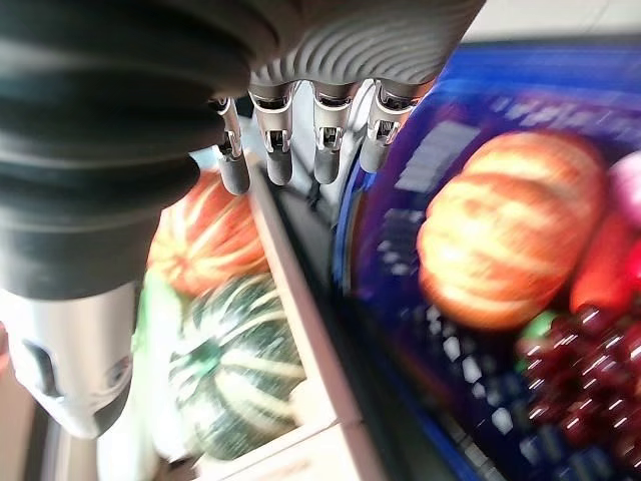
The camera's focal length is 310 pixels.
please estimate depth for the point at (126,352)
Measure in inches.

3.3 inches

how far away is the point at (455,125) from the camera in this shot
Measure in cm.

33.3 centimetres

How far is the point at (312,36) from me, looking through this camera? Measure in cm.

6.0 centimetres

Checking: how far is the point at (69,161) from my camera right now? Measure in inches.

1.9 inches

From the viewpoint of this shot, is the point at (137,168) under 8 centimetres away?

yes

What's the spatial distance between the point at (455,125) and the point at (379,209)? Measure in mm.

126 millimetres

